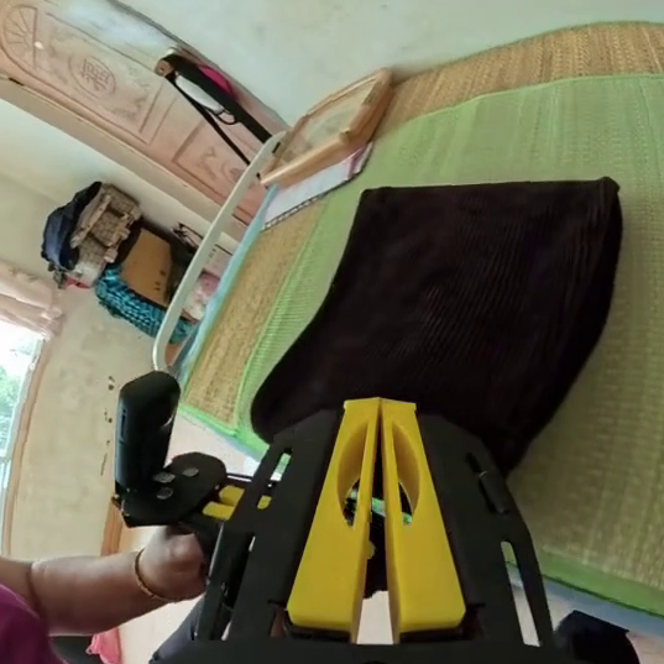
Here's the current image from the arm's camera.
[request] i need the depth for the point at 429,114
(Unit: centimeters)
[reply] I'd say 73.5 cm.
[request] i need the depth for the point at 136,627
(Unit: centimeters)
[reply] I'd say 183.6 cm.
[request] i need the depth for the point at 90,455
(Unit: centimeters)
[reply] I'd say 257.9 cm.
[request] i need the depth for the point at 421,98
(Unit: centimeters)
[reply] I'd say 82.7 cm.
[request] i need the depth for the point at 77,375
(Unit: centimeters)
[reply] I'd say 258.4 cm.
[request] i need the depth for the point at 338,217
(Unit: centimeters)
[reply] I'd say 75.0 cm.
